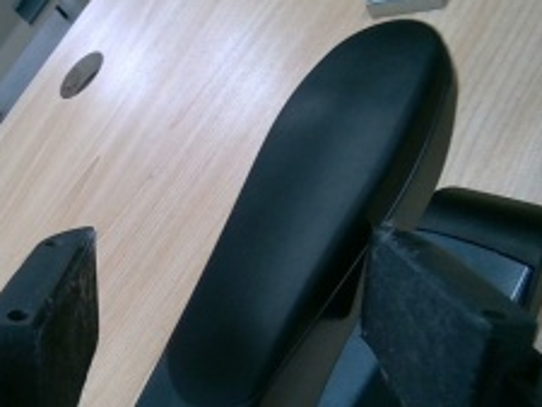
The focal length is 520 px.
Depth of the glossy black stapler at x=319, y=222 from the viewer?
[A] 6.7 cm
[B] 9.6 cm
[B]

What's the z-distance of the spot at pixel x=222, y=328 from the camera?
[A] 22.2 cm
[B] 2.4 cm
[C] 10.6 cm
[D] 5.1 cm
[C]

Does the spot at pixel x=66, y=376 appear closer to the camera than the spot at pixel x=87, y=167 in this picture?
[A] No
[B] Yes
[B]

the spot at pixel x=528, y=405 further than 9.8 cm from cam
[A] Yes
[B] No
[B]

